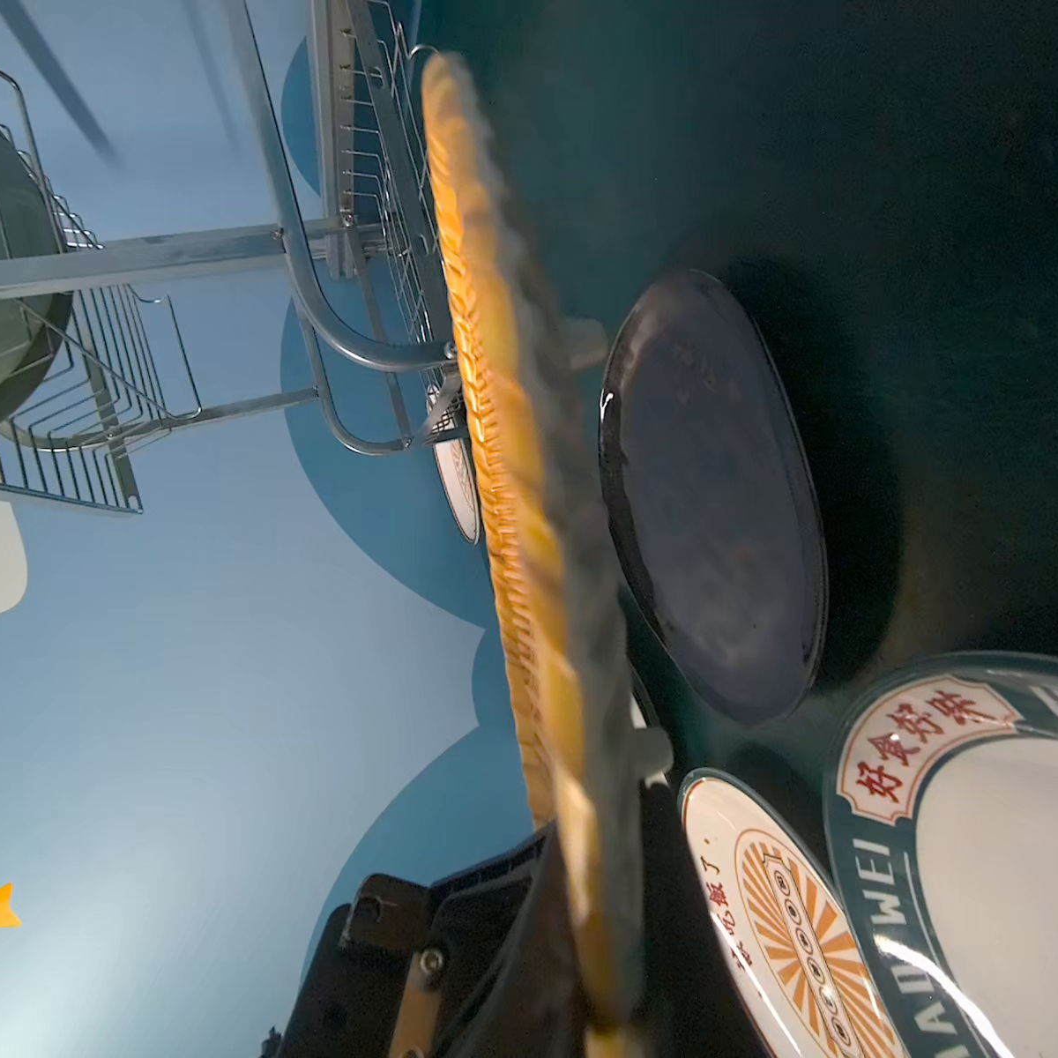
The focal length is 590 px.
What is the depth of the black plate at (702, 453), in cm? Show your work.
Real span ≈ 18.2 cm
Opposite edges: (654, 284), (766, 720)
Span in the image = √((766 - 654)² + (720 - 284)²) = 450 px
Distance = focal length · real span / span in the image = 590 · 18.2 / 450 = 23.9 cm
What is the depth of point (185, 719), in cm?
73.9
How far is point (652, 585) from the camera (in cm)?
33.2
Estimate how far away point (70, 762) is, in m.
0.694
